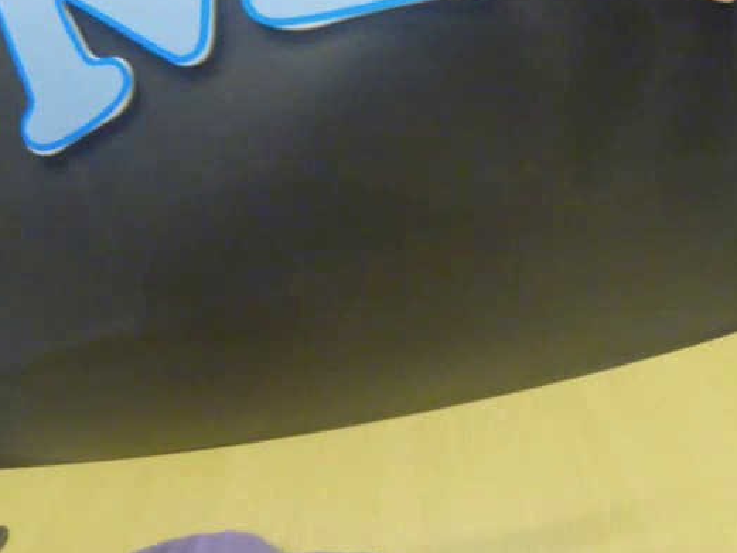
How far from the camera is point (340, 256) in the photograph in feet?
1.104

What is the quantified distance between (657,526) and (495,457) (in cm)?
16.6

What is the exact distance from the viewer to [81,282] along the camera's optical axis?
329 millimetres

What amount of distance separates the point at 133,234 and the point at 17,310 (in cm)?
17.0

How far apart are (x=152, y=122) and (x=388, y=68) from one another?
16.2cm

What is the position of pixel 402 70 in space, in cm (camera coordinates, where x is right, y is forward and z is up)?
(2.7, 27.2, 15.6)

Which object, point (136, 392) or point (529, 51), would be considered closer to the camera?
point (529, 51)

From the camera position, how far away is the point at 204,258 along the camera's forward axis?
32.8 cm

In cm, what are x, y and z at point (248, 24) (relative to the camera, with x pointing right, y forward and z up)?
(-6.7, 24.8, 19.3)

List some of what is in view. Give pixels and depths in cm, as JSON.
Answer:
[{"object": "tabletop", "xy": [590, 550], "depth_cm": 24.9}]

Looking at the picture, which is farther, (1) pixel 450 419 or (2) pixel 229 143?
(1) pixel 450 419

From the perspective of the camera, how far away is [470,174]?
31.0 cm

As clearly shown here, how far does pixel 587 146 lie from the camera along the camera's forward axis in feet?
0.993

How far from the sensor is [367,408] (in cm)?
42.0

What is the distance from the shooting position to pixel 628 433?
1.128 feet

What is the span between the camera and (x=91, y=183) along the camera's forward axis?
0.290 metres

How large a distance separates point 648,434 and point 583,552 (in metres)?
0.144
